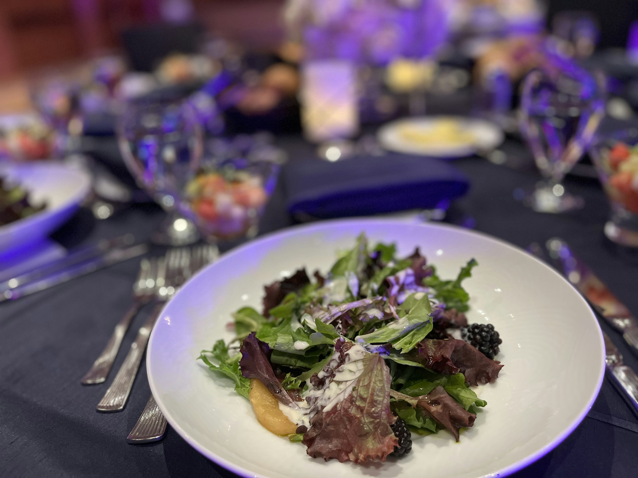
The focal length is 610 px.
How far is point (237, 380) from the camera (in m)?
0.387
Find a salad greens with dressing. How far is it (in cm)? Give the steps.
Position in the image: (360, 354)
Edges: (204, 351), (498, 361)
Span in the image = sqrt((498 - 204)^2 + (361 - 351)^2) = 294 px
Actual span ≈ 18.5 cm
Distance = focal length * actual span / span in the image = 610 * 18.5 / 294 = 38.4 cm
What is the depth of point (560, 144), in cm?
59.6
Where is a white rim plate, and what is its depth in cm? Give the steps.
Position in the image: (443, 149)
Edges: (376, 135), (504, 136)
Span in the image = sqrt((504 - 376)^2 + (136 - 135)^2) = 128 px
Actual span ≈ 15.7 cm
Distance = focal length * actual span / span in the image = 610 * 15.7 / 128 = 74.8 cm
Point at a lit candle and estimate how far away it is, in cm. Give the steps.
Position in the image: (329, 100)
Edges: (328, 60), (329, 139)
Span in the image = sqrt((329 - 328)^2 + (139 - 60)^2) = 79 px
Actual span ≈ 10.2 cm
Distance = focal length * actual span / span in the image = 610 * 10.2 / 79 = 78.8 cm
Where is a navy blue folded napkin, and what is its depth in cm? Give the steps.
Position in the image: (369, 186)
Edges: (286, 190), (467, 181)
Span in the image = sqrt((467 - 286)^2 + (190 - 181)^2) = 181 px
Actual span ≈ 16.7 cm
Distance = focal length * actual span / span in the image = 610 * 16.7 / 181 = 56.3 cm
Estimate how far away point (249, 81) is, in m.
0.856
